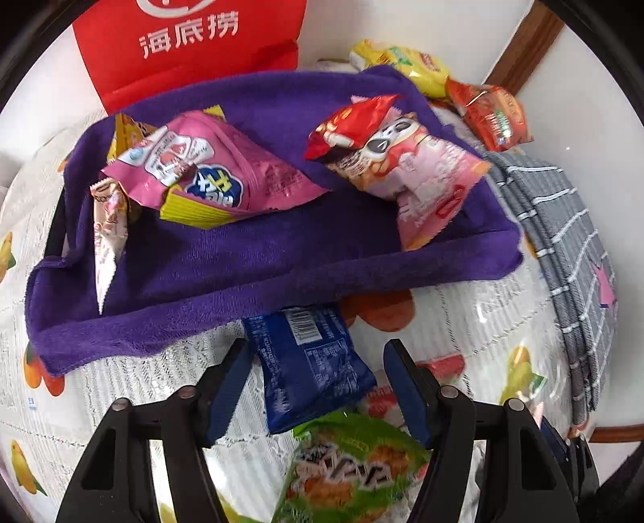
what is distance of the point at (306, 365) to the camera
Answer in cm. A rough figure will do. 10 cm
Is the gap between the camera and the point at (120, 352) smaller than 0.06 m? no
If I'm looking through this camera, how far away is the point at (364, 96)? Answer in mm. 196 mm
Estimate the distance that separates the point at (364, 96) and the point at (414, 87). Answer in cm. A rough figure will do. 6 cm
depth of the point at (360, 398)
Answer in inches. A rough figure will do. 4 in
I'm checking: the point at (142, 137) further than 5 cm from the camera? yes
